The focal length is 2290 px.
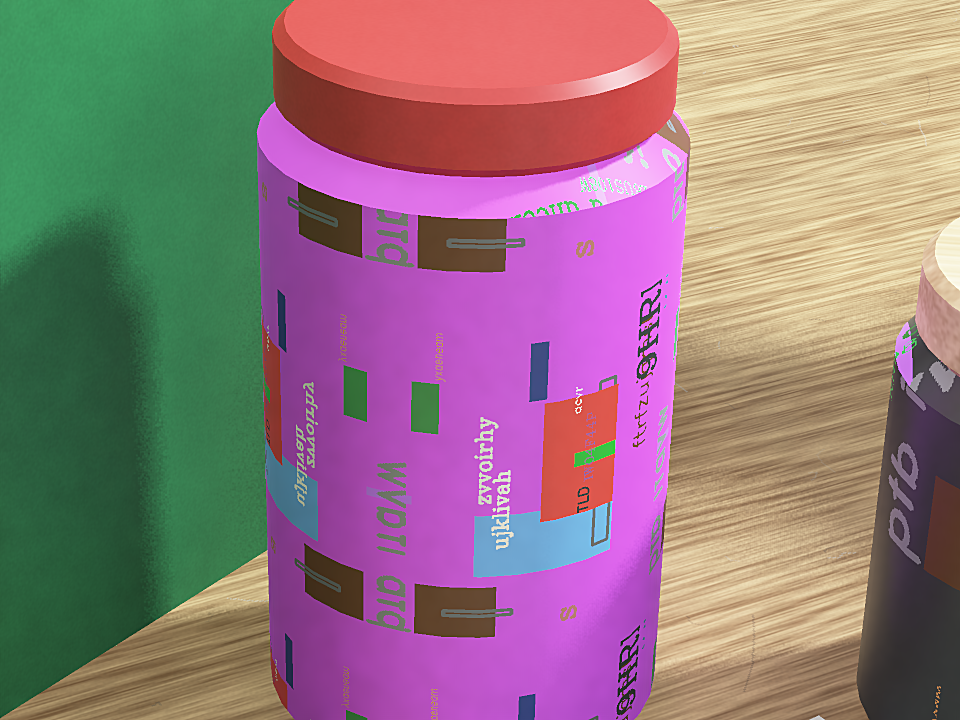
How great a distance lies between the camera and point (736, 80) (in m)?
0.75

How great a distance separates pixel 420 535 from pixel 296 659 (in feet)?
0.15

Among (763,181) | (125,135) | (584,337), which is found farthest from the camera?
(763,181)

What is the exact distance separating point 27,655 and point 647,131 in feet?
0.53

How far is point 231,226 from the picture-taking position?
448 millimetres

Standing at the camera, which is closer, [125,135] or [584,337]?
[584,337]

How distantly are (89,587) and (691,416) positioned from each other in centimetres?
16.5

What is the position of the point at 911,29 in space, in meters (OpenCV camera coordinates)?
(0.150, -0.115, 0.798)

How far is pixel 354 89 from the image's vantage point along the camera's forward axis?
1.183 ft

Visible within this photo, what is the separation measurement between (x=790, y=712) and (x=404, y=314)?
0.13 meters

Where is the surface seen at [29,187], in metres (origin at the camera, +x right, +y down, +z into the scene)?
(-0.079, -0.030, 0.400)

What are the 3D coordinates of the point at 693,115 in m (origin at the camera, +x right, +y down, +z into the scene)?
(0.067, -0.077, 0.721)

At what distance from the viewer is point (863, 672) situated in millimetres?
433

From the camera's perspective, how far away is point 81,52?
0.40 metres

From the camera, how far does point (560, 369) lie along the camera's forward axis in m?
0.38

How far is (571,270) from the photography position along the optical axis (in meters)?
0.37

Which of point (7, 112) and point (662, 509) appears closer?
point (7, 112)

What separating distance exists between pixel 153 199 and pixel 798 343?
0.21 meters

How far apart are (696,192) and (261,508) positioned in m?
0.23

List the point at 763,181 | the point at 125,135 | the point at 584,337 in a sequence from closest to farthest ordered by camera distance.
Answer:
the point at 584,337 < the point at 125,135 < the point at 763,181

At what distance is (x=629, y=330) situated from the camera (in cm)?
38.3

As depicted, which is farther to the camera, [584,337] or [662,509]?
[662,509]

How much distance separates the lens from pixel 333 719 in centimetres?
41.6
